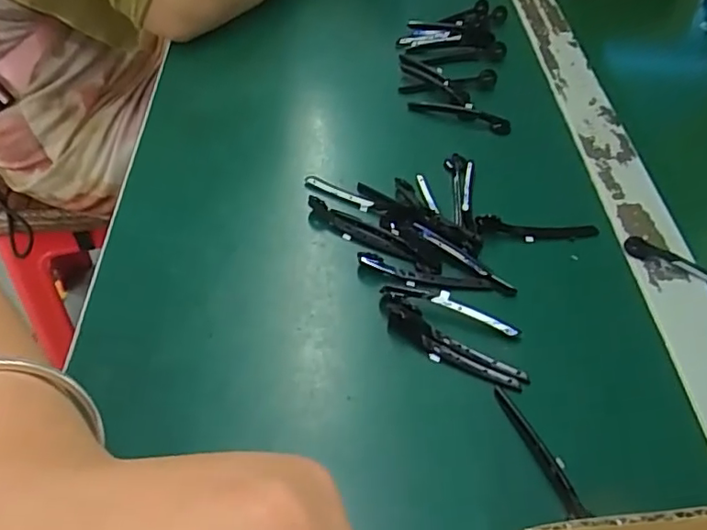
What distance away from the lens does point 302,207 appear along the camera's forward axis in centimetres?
35.4

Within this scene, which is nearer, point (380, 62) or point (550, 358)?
point (550, 358)

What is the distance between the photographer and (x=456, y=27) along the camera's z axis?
1.559 ft

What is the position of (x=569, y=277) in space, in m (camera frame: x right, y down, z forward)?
(0.125, 0.007, 0.335)

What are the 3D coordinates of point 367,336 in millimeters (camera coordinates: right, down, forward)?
(7, 37, 301)

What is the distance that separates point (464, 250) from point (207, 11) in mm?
288

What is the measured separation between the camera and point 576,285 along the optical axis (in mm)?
334

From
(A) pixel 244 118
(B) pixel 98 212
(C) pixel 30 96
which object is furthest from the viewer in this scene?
(B) pixel 98 212

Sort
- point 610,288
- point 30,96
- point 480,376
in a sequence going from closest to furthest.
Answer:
point 480,376 < point 610,288 < point 30,96

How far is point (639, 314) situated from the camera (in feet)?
1.078

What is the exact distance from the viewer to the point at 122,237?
13.21 inches

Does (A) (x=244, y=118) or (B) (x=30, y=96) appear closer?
(A) (x=244, y=118)

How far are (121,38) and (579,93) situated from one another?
434 mm

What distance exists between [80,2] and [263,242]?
1.181ft

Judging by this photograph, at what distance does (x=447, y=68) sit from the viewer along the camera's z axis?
45.0 cm

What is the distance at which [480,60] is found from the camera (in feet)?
1.498

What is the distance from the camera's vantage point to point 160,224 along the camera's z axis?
1.127ft

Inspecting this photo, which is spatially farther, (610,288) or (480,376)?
(610,288)

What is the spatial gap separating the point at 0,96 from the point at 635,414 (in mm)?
668

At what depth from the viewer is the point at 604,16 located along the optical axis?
638 mm

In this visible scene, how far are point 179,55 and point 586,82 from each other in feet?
1.050

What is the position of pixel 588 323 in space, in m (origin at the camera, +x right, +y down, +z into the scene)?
(0.136, 0.034, 0.336)

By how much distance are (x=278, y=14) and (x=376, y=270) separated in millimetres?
300
